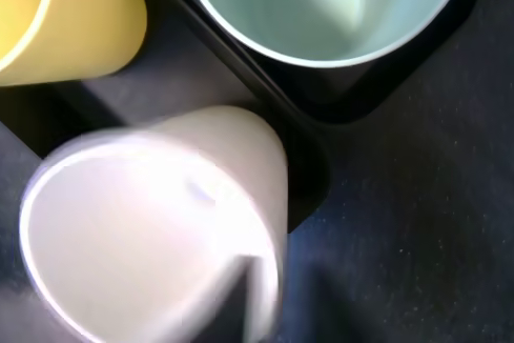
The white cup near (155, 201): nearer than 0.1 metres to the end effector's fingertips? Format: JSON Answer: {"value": true}
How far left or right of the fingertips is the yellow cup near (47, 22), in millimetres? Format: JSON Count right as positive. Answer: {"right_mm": -58}
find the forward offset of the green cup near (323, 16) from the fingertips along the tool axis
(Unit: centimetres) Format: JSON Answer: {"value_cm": 9.7}
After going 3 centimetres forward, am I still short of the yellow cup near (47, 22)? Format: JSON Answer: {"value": false}
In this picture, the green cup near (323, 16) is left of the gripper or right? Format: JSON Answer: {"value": "right"}
